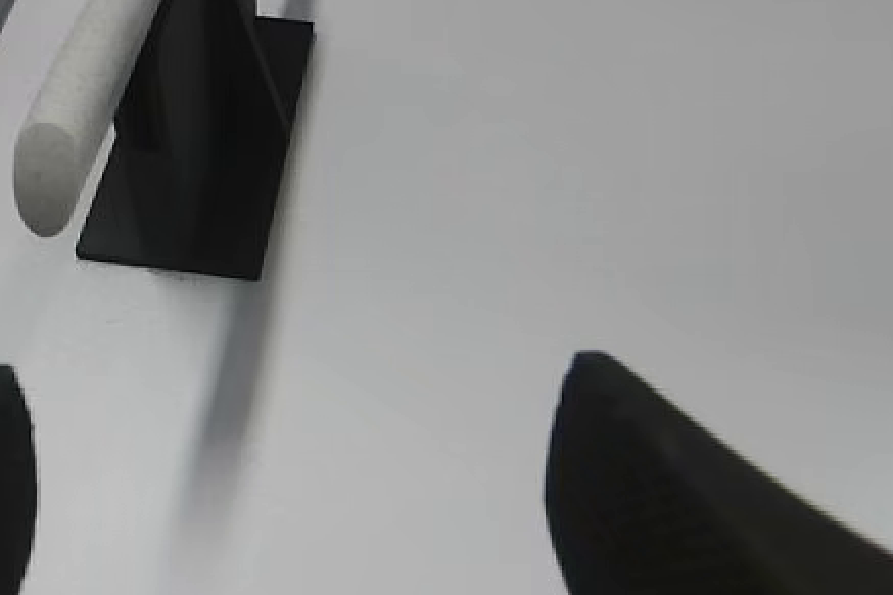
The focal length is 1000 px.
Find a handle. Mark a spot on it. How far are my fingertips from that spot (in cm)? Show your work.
Where the fingertips would meet: pixel (297, 442), depth ≈ 12.1 cm
Handle: pixel (95, 56), depth ≈ 29.0 cm
Forward = object depth - fingertip depth = 29.0 - 12.1 = 16.9 cm
Right of the fingertips ≈ -6.0 cm
Down from the fingertips ≈ -7.6 cm
Straight-line distance = √(forward² + right² + down²) = √(16.9² + (-6.0)² + (-7.6)²) = 19.5 cm
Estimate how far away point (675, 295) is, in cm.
42.3
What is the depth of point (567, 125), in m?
0.481
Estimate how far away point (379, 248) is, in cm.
43.6
